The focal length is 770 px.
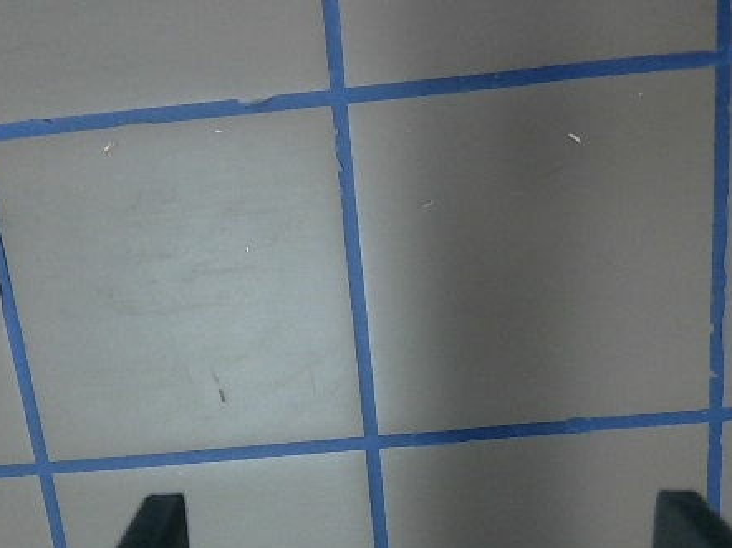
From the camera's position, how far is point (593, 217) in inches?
19.79

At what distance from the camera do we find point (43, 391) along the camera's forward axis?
20.78 inches

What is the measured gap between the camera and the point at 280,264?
51.1cm

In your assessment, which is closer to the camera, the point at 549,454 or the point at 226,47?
the point at 226,47

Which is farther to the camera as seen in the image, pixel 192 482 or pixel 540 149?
pixel 192 482

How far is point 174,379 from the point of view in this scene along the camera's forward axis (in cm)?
52.5

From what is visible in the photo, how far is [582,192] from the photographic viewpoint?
0.501m

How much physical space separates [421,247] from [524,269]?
0.228 feet

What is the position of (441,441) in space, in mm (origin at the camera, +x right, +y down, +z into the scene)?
(52, 116, 527)

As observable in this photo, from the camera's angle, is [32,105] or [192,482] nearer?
[32,105]

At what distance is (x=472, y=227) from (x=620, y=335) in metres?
0.123

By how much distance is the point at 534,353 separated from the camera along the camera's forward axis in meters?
0.516

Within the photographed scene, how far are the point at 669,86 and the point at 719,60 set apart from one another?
0.034 meters

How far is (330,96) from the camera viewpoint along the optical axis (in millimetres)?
495

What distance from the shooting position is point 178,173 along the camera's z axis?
19.84 inches

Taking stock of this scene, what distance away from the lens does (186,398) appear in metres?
0.526

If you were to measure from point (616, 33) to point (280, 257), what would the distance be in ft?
0.837

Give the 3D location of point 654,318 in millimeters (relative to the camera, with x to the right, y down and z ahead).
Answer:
(192, 30, 511)

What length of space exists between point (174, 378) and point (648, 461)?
0.332 m

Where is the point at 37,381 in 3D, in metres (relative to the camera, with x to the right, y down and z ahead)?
(-0.228, 0.075, 0.527)
